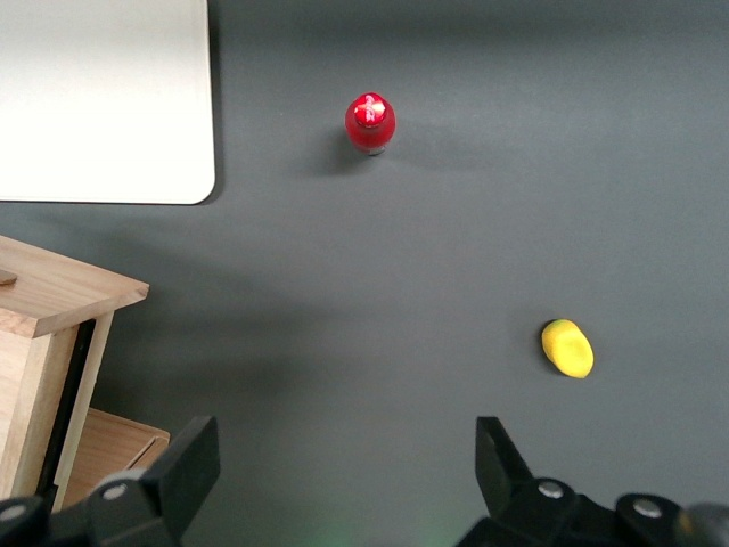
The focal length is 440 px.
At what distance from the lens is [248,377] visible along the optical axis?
614 mm

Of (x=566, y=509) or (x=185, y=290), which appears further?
(x=185, y=290)

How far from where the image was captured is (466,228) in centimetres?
57.5

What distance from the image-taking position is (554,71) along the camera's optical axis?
0.538 m

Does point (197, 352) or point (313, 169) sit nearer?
point (313, 169)

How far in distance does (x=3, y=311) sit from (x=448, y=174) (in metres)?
0.464

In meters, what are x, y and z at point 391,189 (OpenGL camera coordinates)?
(0.027, 0.108, -0.565)

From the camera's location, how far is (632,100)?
545 millimetres

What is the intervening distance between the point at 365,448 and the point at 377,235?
0.311 metres

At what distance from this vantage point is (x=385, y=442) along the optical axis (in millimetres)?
635

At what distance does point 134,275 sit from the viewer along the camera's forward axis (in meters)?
0.586

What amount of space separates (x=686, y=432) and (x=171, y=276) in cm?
76.4

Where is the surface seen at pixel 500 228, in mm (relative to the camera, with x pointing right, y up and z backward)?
(171, 59, -575)

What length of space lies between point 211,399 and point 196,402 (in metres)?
0.022

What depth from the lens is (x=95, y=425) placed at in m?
0.590

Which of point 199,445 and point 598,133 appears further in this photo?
point 598,133

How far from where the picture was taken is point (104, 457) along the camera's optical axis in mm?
539

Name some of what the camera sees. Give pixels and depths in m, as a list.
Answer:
- bottle (369, 122): 0.373 m
- lemon (565, 347): 0.564 m
